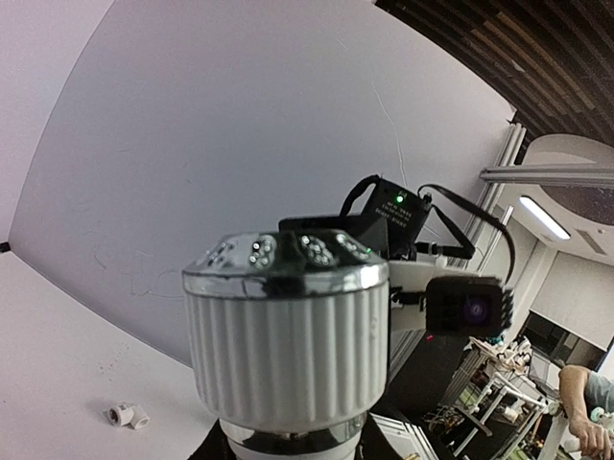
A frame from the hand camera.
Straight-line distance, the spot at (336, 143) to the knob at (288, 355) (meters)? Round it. 0.66
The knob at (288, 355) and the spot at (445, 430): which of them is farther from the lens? spot at (445, 430)
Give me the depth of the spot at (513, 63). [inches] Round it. 70
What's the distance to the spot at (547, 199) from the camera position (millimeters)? 2966
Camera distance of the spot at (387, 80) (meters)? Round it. 0.67
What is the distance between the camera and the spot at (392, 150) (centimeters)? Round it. 69
